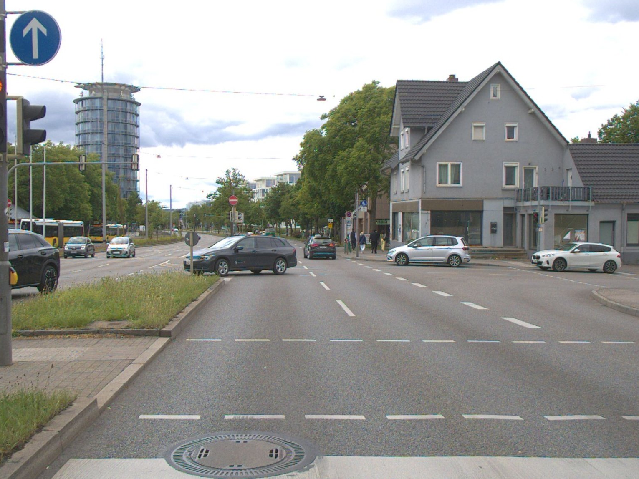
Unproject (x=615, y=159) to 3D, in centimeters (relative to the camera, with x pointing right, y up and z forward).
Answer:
(1867, 485, 4325)

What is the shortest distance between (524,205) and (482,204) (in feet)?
8.63

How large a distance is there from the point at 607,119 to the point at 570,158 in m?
13.1

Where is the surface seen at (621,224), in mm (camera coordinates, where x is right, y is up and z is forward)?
(17993, 879, 40828)

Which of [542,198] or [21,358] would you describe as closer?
[21,358]

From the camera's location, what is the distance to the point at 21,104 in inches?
293

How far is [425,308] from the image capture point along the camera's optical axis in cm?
1460

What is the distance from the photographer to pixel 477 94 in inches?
1737

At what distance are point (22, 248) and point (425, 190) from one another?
31625 millimetres

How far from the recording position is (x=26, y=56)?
7411mm

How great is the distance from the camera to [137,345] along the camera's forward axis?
8.97m

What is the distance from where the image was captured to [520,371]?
25.9ft

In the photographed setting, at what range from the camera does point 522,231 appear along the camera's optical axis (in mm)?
44388

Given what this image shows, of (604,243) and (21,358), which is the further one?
(604,243)

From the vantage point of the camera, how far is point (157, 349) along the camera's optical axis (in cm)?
854

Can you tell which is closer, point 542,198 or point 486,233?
point 542,198

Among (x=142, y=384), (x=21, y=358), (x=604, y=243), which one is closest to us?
(x=142, y=384)

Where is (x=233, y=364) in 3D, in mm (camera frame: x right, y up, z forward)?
(-1034, -1417, 8030)

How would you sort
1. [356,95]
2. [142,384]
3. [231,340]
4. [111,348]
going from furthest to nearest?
[356,95]
[231,340]
[111,348]
[142,384]

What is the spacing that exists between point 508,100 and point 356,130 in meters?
18.4

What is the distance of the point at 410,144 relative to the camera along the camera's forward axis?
47529 mm

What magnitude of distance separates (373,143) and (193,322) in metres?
49.9

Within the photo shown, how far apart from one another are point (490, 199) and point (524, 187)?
2531mm
